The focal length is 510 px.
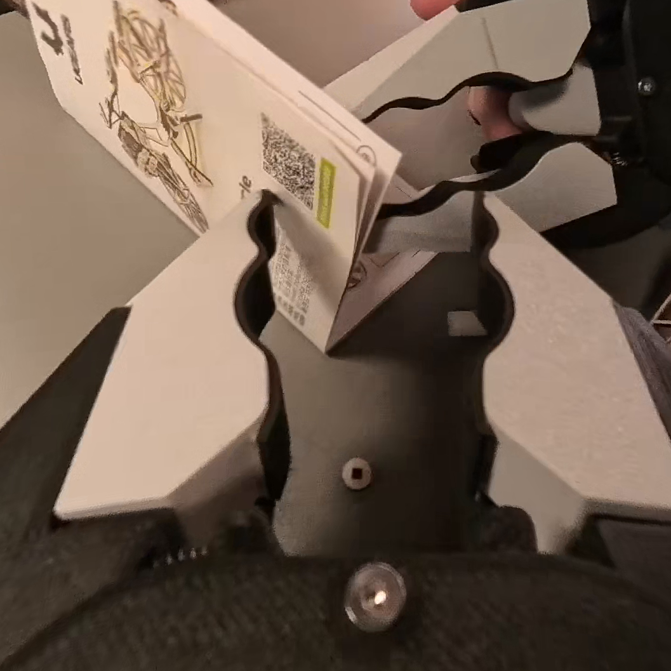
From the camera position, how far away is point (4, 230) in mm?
197

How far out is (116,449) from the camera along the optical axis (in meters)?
0.075

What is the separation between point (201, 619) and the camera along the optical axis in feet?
0.182

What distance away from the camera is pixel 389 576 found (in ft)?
0.187

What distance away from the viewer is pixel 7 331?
181 millimetres

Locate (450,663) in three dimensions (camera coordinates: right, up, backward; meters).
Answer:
(0.011, -0.028, -0.051)

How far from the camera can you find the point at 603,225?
15.9cm

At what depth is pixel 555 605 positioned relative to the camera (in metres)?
0.053

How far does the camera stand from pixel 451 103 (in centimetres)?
25.9

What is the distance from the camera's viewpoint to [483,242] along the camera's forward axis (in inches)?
4.78

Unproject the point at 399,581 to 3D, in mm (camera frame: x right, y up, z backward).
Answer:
(7, -24, -57)
